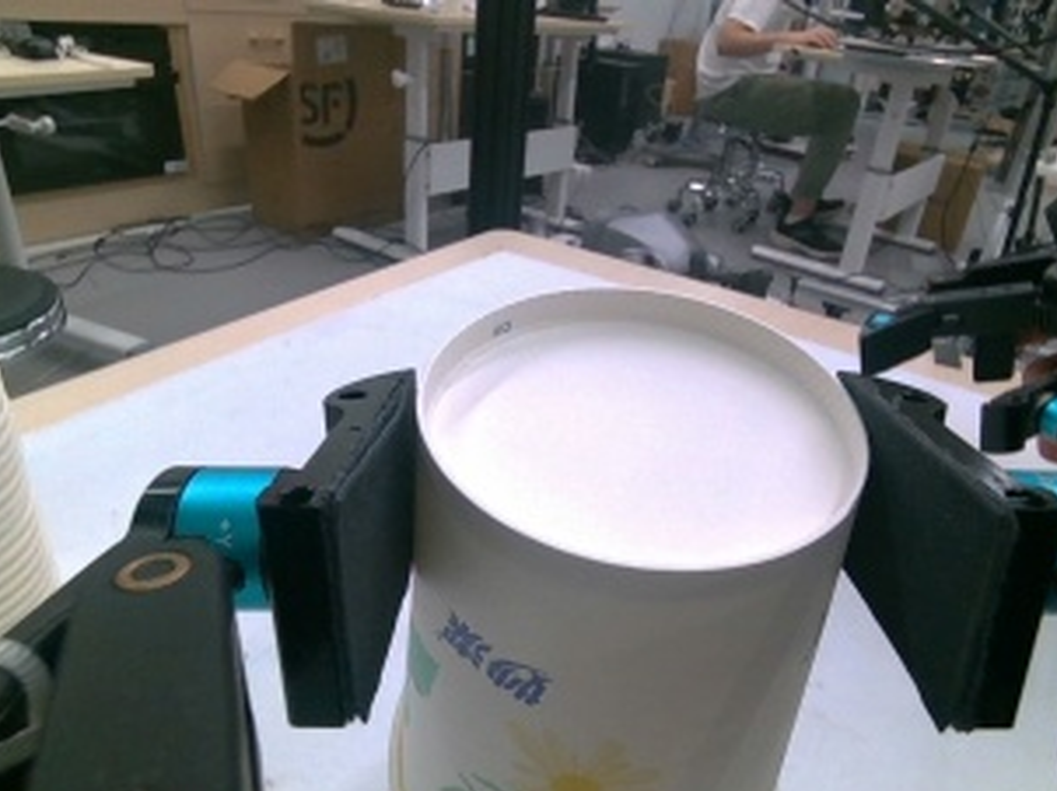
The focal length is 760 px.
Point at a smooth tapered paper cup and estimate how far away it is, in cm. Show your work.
Position in the image: (642, 477)
Edges: (418, 556), (830, 589)
Span in the image = sqrt((830 - 418)**2 + (589 - 556)**2) = 413 px
Physical span ~ 4.9 cm
Depth = focal length * physical span / span in the image = 760 * 4.9 / 413 = 9.0 cm
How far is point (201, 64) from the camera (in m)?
2.474
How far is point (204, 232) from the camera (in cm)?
250.7
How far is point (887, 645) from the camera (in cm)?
31.1
